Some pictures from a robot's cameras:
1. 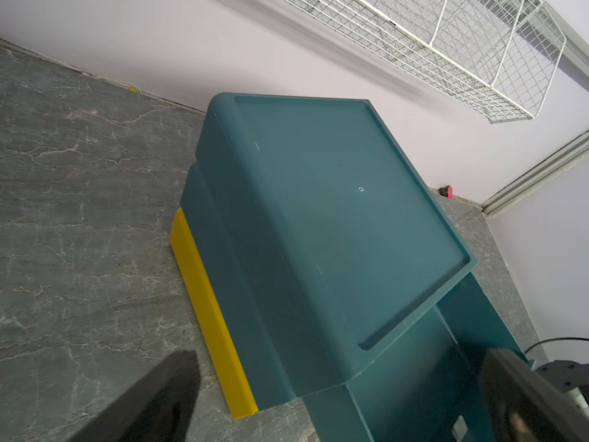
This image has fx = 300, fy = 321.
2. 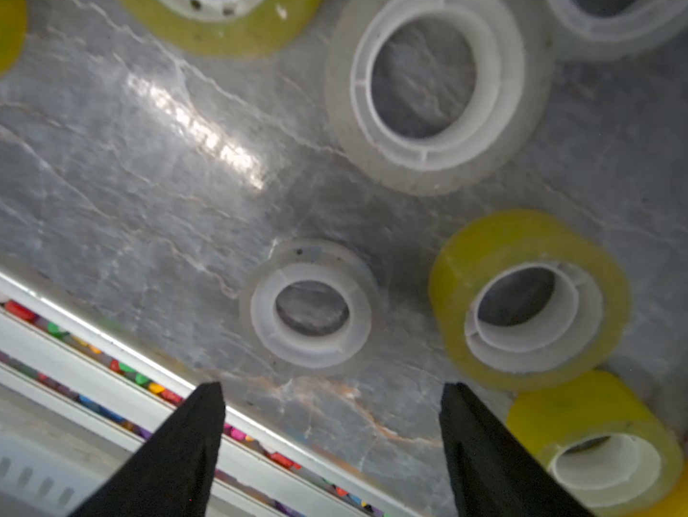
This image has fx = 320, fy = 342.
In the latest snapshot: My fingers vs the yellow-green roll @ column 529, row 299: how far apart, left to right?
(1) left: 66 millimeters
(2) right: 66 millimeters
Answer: 2
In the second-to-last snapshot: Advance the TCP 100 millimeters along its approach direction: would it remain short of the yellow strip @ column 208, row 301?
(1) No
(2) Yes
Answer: 2
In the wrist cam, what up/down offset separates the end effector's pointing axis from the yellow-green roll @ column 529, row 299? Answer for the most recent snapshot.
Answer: up: 18 millimeters
